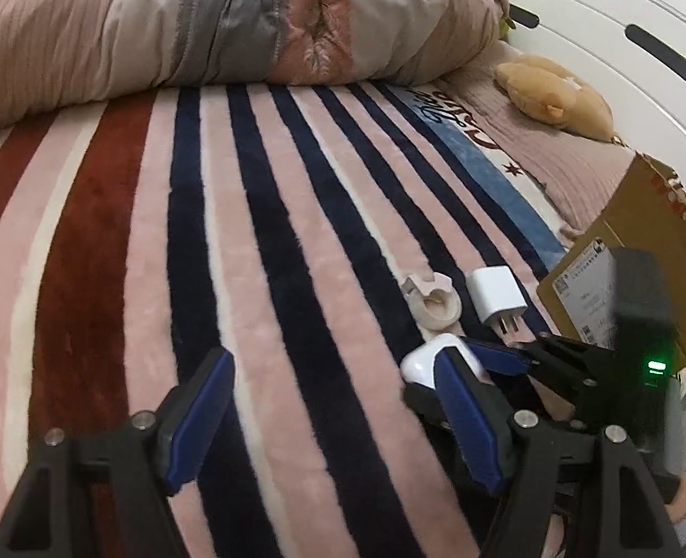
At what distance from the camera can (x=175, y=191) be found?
274 millimetres

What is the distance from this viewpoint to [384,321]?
0.801ft

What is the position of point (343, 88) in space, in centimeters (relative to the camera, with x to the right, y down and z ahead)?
(0.2, -32.8, 51.8)

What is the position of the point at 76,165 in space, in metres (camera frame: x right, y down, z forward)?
(-0.280, -0.116, 0.260)

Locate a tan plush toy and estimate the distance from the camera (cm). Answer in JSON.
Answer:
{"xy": [552, 98], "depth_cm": 42.3}

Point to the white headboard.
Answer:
[668,26]

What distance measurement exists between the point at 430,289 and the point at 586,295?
0.154 meters

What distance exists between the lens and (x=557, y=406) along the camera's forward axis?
22.5 cm

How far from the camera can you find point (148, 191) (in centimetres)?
26.6

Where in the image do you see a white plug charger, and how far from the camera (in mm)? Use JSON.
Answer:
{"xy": [496, 300], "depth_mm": 256}

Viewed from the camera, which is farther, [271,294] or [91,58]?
[91,58]

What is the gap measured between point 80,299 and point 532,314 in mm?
379

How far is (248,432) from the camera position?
0.561 ft

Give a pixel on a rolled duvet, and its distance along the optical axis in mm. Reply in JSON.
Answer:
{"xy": [204, 4], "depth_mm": 295}

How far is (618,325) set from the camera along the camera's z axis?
9.6cm

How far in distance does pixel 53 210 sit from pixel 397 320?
31.7 cm

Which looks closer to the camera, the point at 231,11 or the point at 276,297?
the point at 276,297

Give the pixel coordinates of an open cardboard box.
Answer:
(657, 253)

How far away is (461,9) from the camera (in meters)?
0.421

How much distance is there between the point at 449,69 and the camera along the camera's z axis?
57.0 cm

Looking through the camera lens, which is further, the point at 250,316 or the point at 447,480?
the point at 250,316

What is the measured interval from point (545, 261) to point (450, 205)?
13.2 cm
